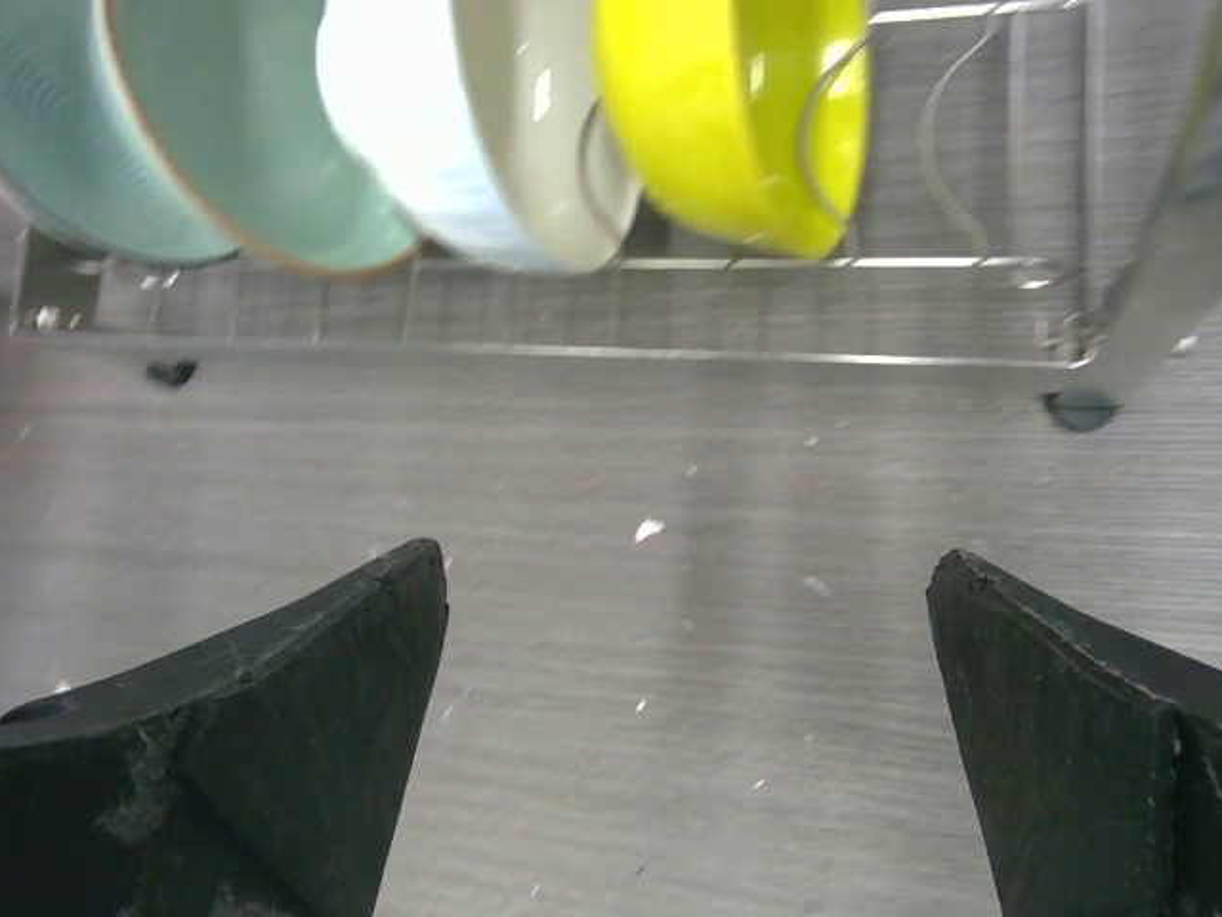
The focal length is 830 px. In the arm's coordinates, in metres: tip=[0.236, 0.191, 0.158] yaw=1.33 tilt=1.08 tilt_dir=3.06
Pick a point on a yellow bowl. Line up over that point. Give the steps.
Yellow bowl: pixel (715, 65)
Where the gripper would land: (808, 594)
Error right in the image ≈ 0.003 m
Error up in the image ≈ 0.108 m
Image right, in the arm's axes = (cos(yaw), sin(yaw)) = (cos(1.33), sin(1.33)) = (0.238, 0.971)
Image up, in the arm's axes = (-sin(yaw), cos(yaw)) = (-0.971, 0.238)
Move = error right · image right + error up · image up = 0.003 · (0.238, 0.971) + 0.108 · (-0.971, 0.238) = (-0.104, 0.029) m
Goal = tip + move = (0.236, 0.191) + (-0.104, 0.029) = (0.132, 0.220) m
Distance to move = √((-0.104)² + 0.029²) = 0.108 m
Lined up to begin with (within 0.02 m)? 0.108 ≥ 0.02, so no
